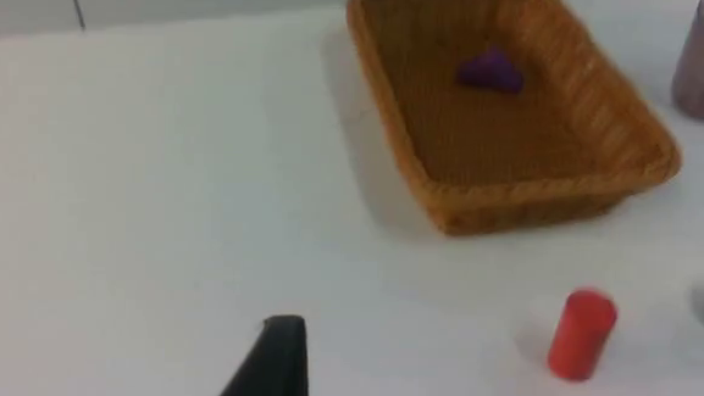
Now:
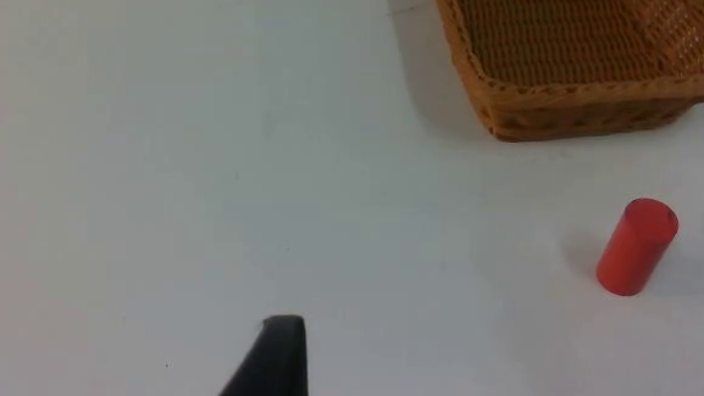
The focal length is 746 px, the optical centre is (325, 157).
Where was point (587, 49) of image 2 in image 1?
[523, 150]
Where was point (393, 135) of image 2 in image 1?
[347, 239]
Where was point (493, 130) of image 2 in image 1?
[442, 227]
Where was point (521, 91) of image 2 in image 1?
[462, 193]
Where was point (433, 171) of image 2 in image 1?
[387, 271]
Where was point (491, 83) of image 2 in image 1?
[434, 186]
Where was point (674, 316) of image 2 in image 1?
out of view
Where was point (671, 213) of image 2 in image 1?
[610, 303]
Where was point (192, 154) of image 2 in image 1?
[152, 267]
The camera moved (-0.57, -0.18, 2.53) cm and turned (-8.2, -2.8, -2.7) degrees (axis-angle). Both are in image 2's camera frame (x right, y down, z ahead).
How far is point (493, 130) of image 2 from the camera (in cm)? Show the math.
In image 1: (442, 227)
Lens distortion: small
Without the rotation = (442, 227) rotated by (8.2, 2.8, 2.7) degrees = (478, 126)
Shift in x = 478 − 493 = -15 px
Pixels from centre = 478 − 325 = 153 px
Depth = (focal length × move right − pixels from centre × move ahead) / shift = (746 × (-0.57) − 153 × 2.53) / (-15) = (-425.22 − 387.09) / (-15) = -812.31 / (-15) = 54.2 cm
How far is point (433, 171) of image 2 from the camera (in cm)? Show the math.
In image 1: (387, 271)
Lens distortion: small
Without the rotation = (387, 271) rotated by (8.2, 2.8, 2.7) degrees = (420, 167)
Shift in x = 420 − 433 = -13 px
Pixels from centre = 420 − 325 = 95 px
Depth = (focal length × move right − pixels from centre × move ahead) / shift = (746 × (-0.57) − 95 × 2.53) / (-13) = (-425.22 − 240.35) / (-13) = -665.57 / (-13) = 51.2 cm
